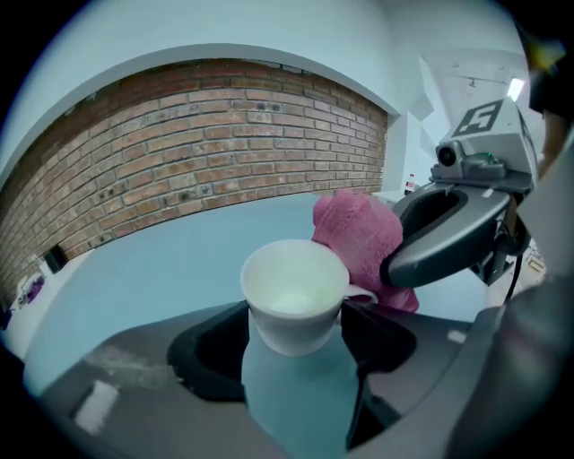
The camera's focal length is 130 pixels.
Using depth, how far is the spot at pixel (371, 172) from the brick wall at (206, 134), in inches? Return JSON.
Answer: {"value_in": 44.3}
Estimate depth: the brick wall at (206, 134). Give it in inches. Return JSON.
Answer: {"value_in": 16.2}
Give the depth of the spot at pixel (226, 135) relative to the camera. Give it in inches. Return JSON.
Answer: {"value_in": 17.8}
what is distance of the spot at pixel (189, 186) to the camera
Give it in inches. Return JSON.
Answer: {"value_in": 18.3}
